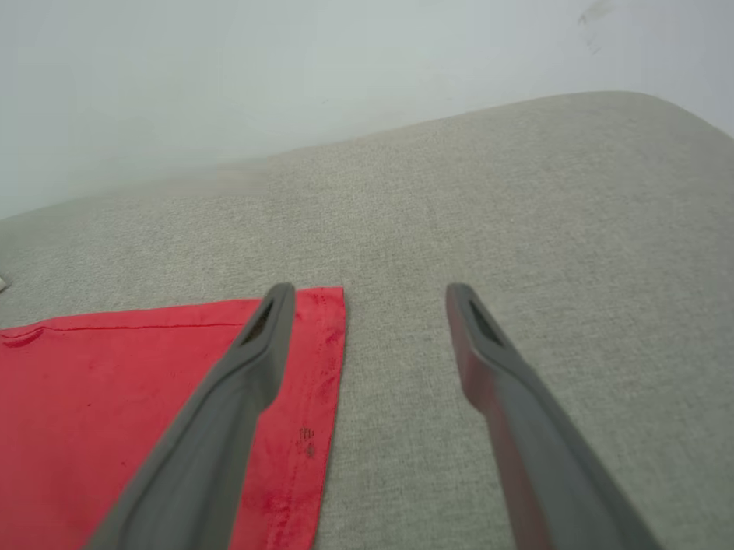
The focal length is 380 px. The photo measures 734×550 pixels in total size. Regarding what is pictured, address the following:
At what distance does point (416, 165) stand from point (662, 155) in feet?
0.60

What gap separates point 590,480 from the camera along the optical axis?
5.9 centimetres

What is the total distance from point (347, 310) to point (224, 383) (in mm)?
142

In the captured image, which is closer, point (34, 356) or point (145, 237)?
point (34, 356)

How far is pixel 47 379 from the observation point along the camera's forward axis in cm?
22.0

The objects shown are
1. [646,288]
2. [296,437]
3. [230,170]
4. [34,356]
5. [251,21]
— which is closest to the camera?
[296,437]

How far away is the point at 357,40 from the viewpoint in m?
0.48

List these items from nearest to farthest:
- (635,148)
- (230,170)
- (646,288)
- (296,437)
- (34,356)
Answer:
(296,437), (646,288), (34,356), (635,148), (230,170)

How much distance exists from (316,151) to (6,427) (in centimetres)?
31.5

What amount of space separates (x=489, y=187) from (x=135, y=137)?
0.52 meters

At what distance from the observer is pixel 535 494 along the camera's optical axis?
0.06 m

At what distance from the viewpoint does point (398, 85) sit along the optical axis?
0.52 meters

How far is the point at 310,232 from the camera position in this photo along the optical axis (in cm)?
27.0

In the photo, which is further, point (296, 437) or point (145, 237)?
point (145, 237)

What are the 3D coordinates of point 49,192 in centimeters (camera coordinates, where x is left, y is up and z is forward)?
(51.3, 13.3, 59.2)

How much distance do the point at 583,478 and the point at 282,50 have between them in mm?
549

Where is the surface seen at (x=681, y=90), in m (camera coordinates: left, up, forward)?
(-0.477, 0.280, 0.555)

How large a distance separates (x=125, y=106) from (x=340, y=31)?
31.1 cm

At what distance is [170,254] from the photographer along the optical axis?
282mm

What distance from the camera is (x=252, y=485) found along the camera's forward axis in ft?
0.53

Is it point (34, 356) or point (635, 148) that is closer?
point (34, 356)

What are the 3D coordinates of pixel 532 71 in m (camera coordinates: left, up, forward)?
(-0.232, 0.285, 0.523)

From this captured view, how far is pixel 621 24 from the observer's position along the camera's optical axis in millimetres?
486
